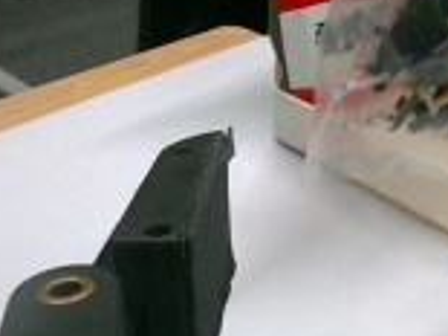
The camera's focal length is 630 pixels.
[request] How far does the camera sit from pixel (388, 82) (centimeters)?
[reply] 25.2 cm
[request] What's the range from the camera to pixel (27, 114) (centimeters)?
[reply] 54.1 cm
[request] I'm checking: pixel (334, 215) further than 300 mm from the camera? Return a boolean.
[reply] true
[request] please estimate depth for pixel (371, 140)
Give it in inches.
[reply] 10.4 in
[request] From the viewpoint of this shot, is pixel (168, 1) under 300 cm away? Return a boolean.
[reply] true
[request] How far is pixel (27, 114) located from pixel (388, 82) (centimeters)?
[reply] 36.6 cm
